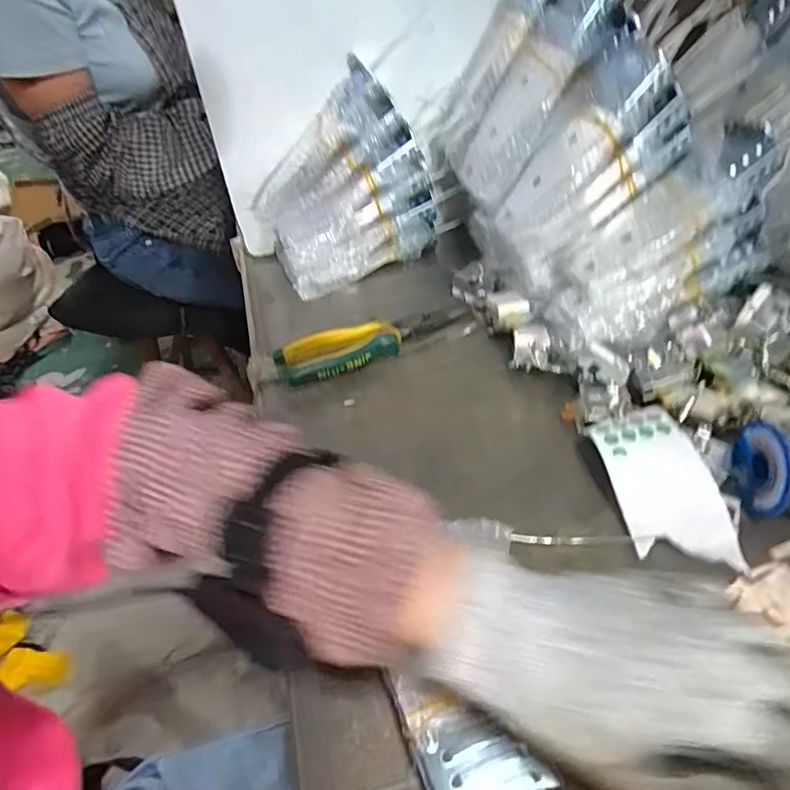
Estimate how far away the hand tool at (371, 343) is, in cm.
49.0
